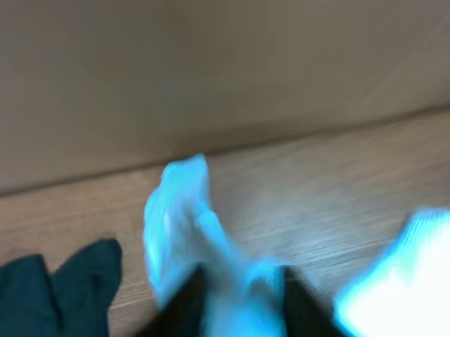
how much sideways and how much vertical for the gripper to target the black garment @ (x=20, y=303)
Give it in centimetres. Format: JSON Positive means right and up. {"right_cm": -25.1, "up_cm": -21.2}
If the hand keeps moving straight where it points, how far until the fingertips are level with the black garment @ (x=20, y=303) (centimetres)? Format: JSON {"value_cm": 16.5}
